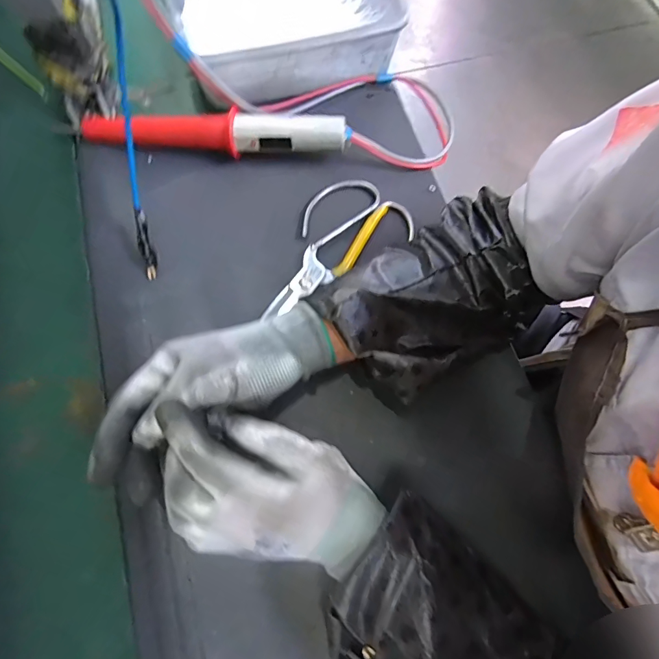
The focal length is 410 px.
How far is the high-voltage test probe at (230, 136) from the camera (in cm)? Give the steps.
Opposite edges: (81, 123), (346, 140)
Physical size ≈ 25.8 cm
Size in pixels = √((346 - 81)² + (140 - 123)²) = 266 px
Distance from the camera = focal length × physical size / size in pixels = 410 × 25.8 / 266 = 39.8 cm
